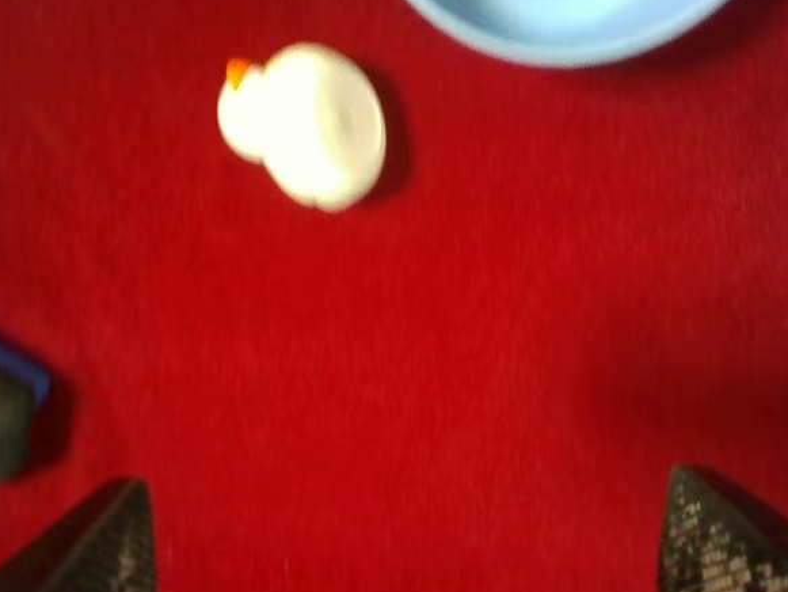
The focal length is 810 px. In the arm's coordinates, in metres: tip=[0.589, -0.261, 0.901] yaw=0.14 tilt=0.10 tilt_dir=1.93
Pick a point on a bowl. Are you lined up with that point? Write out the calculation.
Bowl: at (558, 30)
Going straight down, the gripper lands at: (398, 264)
Offset right in the picture ≈ 0.049 m
Offset up in the picture ≈ 0.077 m
Picture right, in the arm's axes = (cos(yaw), sin(yaw)) = (cos(0.14), sin(0.14)) = (0.990, 0.140)
Picture up, in the arm's axes = (-sin(yaw), cos(yaw)) = (-0.140, 0.990)
Move = offset right × picture right + offset up × picture up = 0.049 × (0.990, 0.140) + 0.077 × (-0.140, 0.990) = (0.038, 0.083) m
Target = tip + move = (0.589, -0.261) + (0.038, 0.083) = (0.627, -0.178) m
Distance to move = √(0.038² + 0.083²) = 0.091 m
Lined up (within 0.02 m)? 0.091 ≥ 0.02, so no
